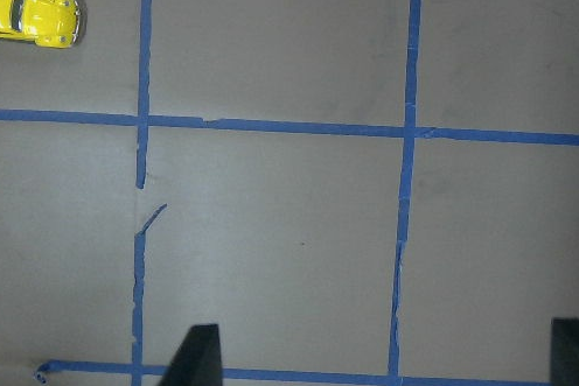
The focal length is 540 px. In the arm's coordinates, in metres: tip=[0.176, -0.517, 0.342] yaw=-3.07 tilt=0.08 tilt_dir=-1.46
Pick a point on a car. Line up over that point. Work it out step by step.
Car: at (44, 20)
Going straight down, the gripper lands at: (358, 193)
Error right in the picture ~ -0.269 m
Error up in the picture ~ 0.161 m
Picture right, in the arm's axes = (cos(yaw), sin(yaw)) = (cos(-3.07), sin(-3.07)) = (-0.997, -0.072)
Picture up, in the arm's axes = (-sin(yaw), cos(yaw)) = (0.072, -0.997)
Move = error right * picture right + error up * picture up = -0.269 * (-0.997, -0.072) + 0.161 * (0.072, -0.997) = (0.280, -0.141) m
New position = tip + move = (0.176, -0.517) + (0.280, -0.141) = (0.456, -0.658) m
Distance to move = sqrt(0.280**2 + (-0.141)**2) = 0.313 m
Lined up to begin with (within 0.02 m)? 0.313 >= 0.02, so no
